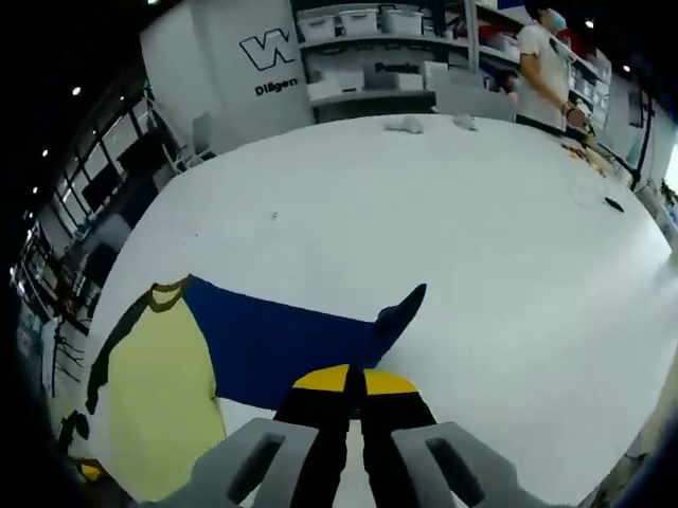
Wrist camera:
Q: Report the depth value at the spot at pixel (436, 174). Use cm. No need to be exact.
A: 42
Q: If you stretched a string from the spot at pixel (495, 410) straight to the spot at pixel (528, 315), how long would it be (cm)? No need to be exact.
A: 13
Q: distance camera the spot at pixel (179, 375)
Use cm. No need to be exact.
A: 22
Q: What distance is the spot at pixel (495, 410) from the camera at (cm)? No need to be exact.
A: 16
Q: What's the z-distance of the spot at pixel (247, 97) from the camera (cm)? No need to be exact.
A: 169
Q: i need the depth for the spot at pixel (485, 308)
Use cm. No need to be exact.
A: 23
